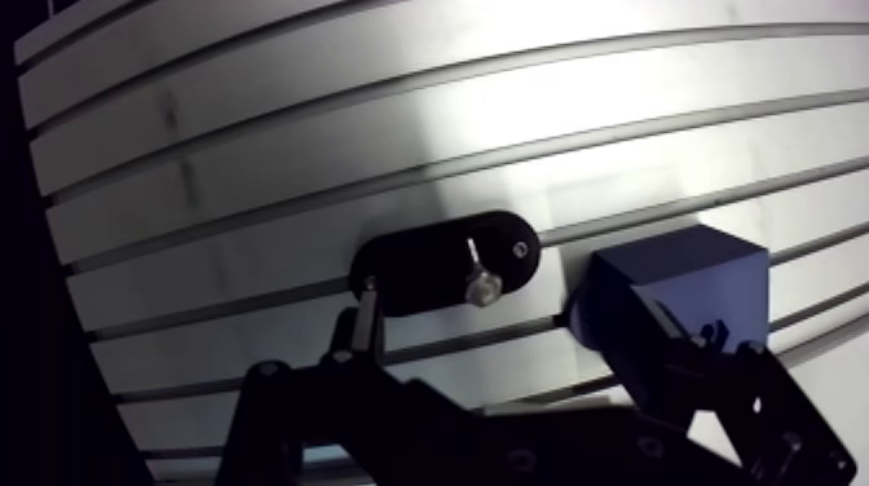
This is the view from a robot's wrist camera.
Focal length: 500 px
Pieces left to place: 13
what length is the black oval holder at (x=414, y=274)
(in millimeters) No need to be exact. The overall length of the black oval holder at (x=414, y=274) works out to 104 mm.
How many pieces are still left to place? 13 pieces
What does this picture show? A dark robotic gripper reaches over a pale slotted surface holding a black oval piece and a blue block-like object.
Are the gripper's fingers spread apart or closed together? The fingers are spread apart.
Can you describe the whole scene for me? A pale surface crossed by long parallel grooves fills most of the view, with a bright patch of light on it and darkness along the left side. A black rounded piece with a small metallic part on it rests near the middle, and a blue boxy object is to its right. The dark jointed fingers of a gripper come in from the bottom.
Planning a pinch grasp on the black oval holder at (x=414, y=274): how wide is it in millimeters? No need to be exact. To fit around the black oval holder at (x=414, y=274), the fingers should spread 45 mm.
